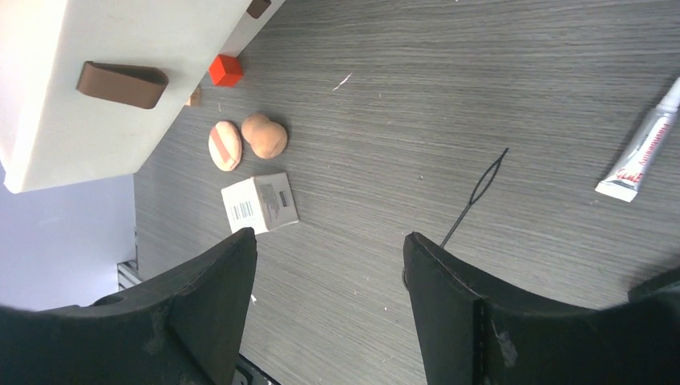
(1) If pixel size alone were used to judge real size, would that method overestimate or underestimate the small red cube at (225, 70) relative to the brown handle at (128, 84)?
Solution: underestimate
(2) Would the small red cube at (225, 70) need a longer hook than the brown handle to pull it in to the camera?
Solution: yes
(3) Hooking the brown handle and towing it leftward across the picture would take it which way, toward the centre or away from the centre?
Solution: away from the centre
